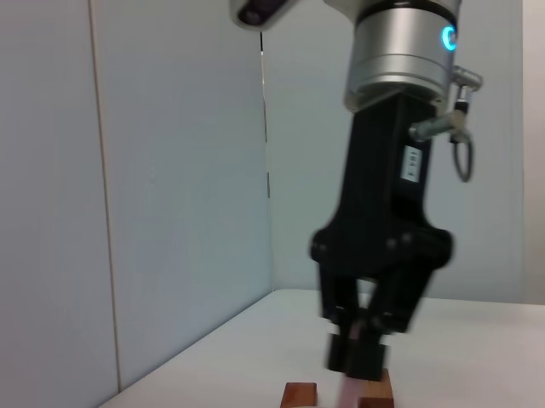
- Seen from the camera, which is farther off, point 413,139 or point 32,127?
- point 32,127
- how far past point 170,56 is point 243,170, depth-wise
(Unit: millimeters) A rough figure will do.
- 194 millimetres
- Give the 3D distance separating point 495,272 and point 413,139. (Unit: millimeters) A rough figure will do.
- 597 millimetres
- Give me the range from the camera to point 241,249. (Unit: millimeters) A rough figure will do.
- 833 millimetres
